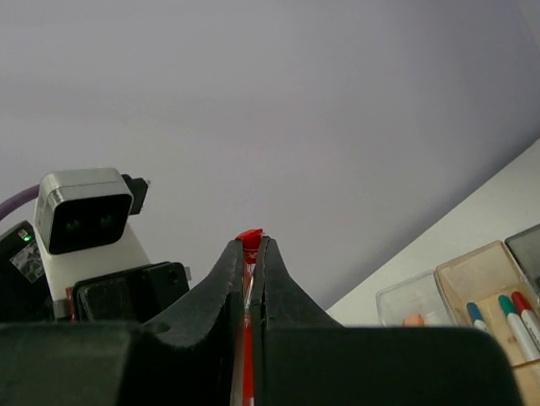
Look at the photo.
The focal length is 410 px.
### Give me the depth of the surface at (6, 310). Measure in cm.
Approximately 25.4 cm

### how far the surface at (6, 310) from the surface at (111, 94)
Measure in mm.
Approximately 366 mm

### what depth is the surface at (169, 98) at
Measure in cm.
Approximately 56.5 cm

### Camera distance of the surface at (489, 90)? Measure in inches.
Approximately 25.3 in

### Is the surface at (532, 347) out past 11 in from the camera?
Yep

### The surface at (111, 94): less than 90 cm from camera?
Yep

